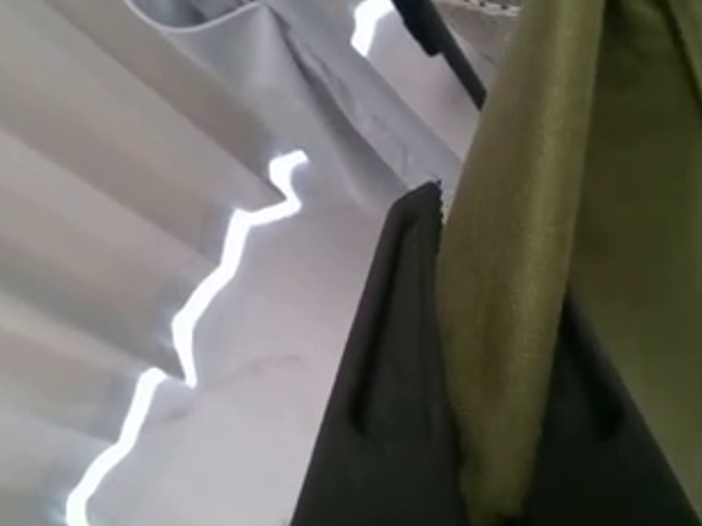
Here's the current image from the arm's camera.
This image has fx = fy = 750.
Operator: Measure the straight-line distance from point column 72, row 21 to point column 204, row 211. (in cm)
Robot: 46.1 centimeters.
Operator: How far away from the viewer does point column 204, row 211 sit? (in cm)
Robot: 155.5 centimeters.
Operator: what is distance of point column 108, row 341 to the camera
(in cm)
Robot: 148.4 centimeters.
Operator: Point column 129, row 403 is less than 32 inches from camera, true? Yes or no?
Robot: No.
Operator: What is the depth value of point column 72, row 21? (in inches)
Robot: 48.7 inches.
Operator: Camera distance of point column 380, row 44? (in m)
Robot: 1.723 meters.
